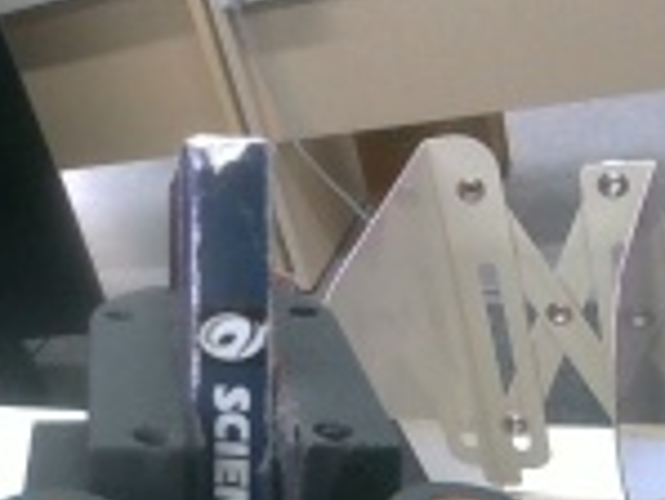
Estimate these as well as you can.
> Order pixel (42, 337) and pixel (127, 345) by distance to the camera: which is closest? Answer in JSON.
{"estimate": "pixel (127, 345)"}
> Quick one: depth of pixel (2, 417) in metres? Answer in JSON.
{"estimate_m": 0.60}
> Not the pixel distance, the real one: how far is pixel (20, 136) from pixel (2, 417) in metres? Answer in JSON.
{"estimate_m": 0.98}
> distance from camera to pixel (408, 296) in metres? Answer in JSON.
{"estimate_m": 0.36}
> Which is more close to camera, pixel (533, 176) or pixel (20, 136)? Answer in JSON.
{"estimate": "pixel (20, 136)"}
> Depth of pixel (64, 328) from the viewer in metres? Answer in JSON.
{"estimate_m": 1.69}
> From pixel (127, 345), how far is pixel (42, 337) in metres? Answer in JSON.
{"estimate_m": 1.71}
